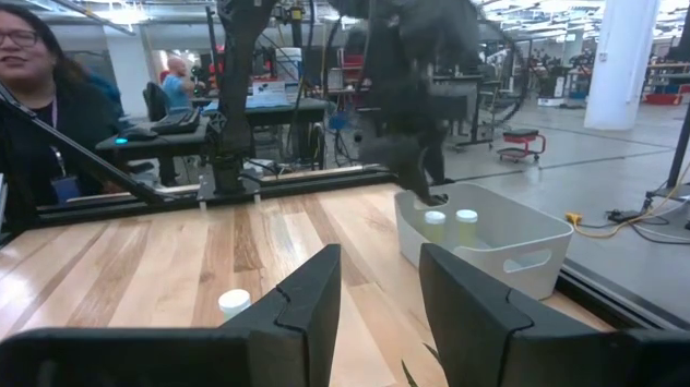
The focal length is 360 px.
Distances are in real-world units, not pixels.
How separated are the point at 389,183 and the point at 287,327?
30.50 inches

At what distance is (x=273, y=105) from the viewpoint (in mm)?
1234

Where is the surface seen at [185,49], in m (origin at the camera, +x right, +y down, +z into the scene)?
(-1.775, -1.599, 3.924)

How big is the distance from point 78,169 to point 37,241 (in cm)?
19.9

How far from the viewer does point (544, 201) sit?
2.863 metres

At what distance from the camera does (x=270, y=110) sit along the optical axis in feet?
3.996

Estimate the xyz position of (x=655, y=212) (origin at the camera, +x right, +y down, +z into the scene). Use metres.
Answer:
(2.412, 0.144, 2.698)

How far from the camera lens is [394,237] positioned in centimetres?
55.5

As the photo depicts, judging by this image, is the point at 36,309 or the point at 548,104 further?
the point at 548,104

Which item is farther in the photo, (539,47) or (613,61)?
(539,47)

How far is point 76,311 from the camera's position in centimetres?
40.4

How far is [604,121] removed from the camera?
4.090m

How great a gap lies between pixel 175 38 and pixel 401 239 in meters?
4.308

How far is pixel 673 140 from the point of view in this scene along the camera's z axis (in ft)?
13.309

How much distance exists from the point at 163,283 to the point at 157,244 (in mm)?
133

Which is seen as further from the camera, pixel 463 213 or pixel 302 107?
pixel 302 107

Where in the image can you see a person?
(40, 97)

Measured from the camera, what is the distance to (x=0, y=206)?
22.86 inches
